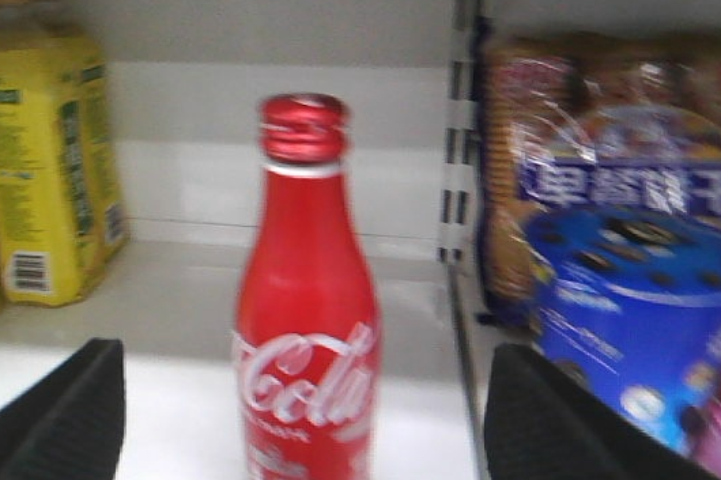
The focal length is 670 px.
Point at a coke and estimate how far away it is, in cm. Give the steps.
Position in the image: (304, 367)
Edge pixels: (236, 331), (380, 331)
Apparent span = 380 - 236 = 144 px
Real span ≈ 5.0 cm
Distance from the camera = focal length · real span / apparent span = 670 · 5.0 / 144 = 23.3 cm
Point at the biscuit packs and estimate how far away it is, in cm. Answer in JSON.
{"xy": [638, 188], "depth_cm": 40.9}
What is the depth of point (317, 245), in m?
0.215
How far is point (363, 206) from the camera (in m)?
0.543
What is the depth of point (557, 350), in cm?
30.6
